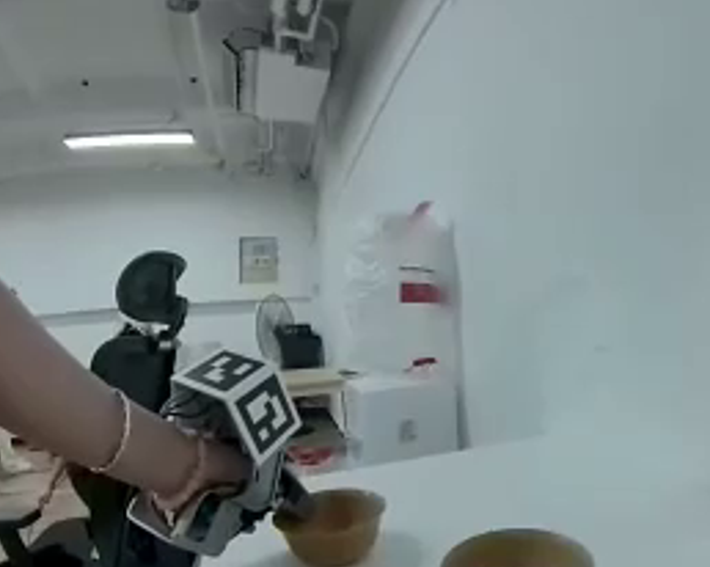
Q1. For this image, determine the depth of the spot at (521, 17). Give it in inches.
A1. roughly 35.8 in

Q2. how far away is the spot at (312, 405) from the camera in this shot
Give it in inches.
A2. roughly 178.2 in

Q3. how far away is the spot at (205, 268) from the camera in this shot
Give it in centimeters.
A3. roughly 525.5 cm

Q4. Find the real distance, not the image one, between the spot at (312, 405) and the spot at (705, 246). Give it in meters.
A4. roughly 4.437 m

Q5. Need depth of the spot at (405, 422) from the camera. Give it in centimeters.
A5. roughly 112.1 cm

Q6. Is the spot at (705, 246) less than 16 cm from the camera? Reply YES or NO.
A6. NO

